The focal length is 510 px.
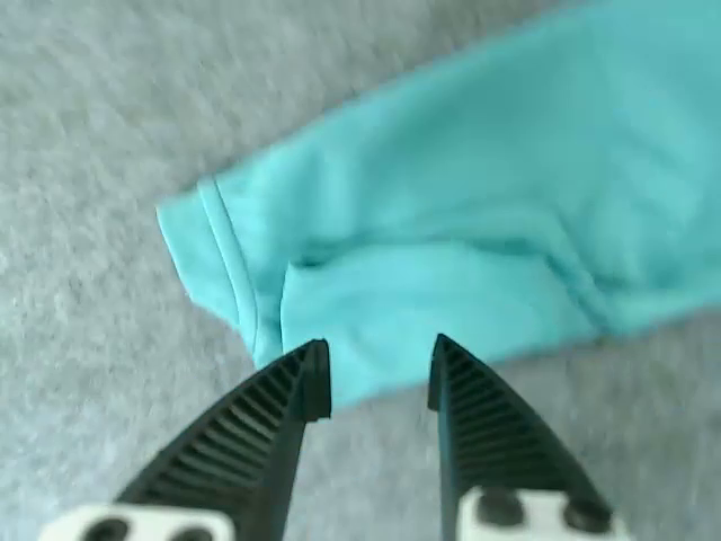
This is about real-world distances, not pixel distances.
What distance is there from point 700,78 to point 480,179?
9.5 cm

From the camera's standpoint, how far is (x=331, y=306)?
0.713 feet

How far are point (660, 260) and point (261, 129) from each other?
18.1cm

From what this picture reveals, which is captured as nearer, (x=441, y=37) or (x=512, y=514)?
(x=512, y=514)

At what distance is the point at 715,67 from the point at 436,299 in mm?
146

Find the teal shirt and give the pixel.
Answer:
(451, 225)

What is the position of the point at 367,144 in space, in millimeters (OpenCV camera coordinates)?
(4, -52, 208)

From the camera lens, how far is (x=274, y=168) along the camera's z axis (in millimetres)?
204

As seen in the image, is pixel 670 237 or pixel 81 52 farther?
pixel 81 52

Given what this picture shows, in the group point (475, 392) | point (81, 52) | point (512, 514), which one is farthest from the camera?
point (81, 52)

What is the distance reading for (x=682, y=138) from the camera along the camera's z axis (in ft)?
0.676

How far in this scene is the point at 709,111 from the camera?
205 mm

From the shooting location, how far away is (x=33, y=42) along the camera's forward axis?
0.238 m

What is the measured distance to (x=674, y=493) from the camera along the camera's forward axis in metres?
0.230

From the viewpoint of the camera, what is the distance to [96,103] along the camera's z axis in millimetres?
238

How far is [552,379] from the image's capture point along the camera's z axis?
230 millimetres

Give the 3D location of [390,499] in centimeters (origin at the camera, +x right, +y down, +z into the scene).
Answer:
(1.5, 10.8, 24.3)

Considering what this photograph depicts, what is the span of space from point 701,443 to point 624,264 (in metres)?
0.091
